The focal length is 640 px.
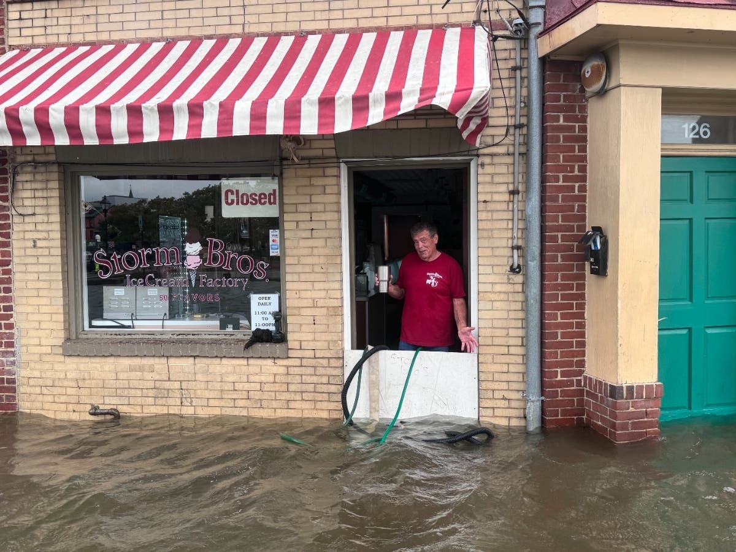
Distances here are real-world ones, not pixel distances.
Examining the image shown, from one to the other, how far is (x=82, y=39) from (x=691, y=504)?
5.81m

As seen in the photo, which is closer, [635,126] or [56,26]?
[635,126]

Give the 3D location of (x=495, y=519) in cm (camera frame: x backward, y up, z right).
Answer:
(-369, -140, 74)

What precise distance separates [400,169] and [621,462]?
2.85m

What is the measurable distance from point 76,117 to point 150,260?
167cm

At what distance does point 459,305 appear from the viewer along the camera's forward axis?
17.5 feet

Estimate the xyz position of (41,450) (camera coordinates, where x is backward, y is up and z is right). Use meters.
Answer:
(-4.91, -1.33, -2.50)

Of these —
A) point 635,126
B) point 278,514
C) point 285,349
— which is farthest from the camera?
point 285,349

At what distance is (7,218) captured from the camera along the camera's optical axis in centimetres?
561

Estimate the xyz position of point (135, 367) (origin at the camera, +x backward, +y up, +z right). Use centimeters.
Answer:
(-558, -79, -202)

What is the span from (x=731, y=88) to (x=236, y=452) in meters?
4.52

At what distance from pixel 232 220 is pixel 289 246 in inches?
26.7

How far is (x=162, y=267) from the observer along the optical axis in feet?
19.2

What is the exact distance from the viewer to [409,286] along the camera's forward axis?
5508 mm

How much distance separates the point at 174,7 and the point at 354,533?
14.5 feet

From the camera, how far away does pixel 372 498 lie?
3.97 m

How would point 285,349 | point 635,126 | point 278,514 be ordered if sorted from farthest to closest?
point 285,349 → point 635,126 → point 278,514

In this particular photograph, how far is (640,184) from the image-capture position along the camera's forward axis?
4574 millimetres

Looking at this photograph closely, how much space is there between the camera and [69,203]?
5.67 meters

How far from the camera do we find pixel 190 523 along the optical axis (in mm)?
3701

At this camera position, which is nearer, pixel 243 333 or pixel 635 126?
pixel 635 126

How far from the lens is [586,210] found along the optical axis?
16.4 feet

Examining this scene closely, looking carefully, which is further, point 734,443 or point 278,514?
point 734,443
